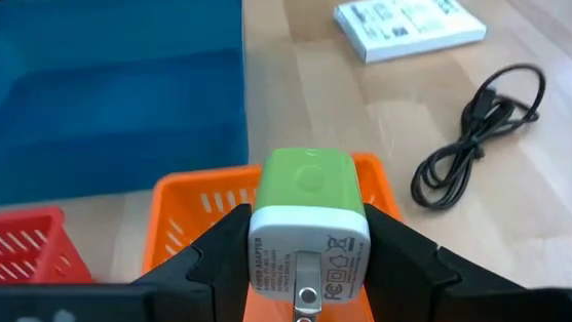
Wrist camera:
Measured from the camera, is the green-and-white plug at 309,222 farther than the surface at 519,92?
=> No.
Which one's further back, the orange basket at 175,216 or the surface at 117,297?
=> orange basket at 175,216
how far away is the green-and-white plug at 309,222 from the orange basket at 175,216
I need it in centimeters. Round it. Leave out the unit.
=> 11
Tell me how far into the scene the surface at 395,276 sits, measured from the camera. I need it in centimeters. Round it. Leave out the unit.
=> 8
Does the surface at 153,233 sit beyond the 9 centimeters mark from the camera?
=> Yes.
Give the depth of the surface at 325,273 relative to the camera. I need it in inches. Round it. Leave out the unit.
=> 4
